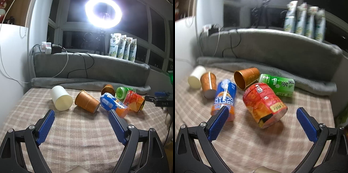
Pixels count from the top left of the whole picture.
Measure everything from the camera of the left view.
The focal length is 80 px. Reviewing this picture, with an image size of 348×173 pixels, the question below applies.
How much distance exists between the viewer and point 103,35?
0.49 meters

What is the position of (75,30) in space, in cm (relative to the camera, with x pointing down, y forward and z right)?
(-82.8, 101.0, -14.2)

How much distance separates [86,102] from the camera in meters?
0.30

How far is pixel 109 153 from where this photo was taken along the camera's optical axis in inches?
6.34

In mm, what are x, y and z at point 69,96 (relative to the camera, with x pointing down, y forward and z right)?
(36, 293, -63)

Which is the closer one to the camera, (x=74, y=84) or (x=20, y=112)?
(x=20, y=112)

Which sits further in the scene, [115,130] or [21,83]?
[21,83]

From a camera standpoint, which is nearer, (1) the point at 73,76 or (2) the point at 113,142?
(2) the point at 113,142

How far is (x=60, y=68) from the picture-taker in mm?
461

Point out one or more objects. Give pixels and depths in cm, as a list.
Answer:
- power strip [51,48]: 40.3 cm
- folded grey blanket [83,84]: 46.4 cm
- grey padded ledge [96,69]: 47.8 cm
- orange paper cup [87,103]: 29.7 cm
- brown cup [107,89]: 39.8 cm
- green cup [123,92]: 38.7 cm

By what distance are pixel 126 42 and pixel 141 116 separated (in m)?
0.60

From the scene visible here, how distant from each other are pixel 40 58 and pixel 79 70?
0.843ft

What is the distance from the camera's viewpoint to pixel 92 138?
0.689ft

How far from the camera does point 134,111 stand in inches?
12.59

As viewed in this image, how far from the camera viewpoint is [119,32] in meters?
1.02

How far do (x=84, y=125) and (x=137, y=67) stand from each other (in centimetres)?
49.9

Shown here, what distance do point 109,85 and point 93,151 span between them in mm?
351

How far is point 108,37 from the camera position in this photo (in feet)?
3.49
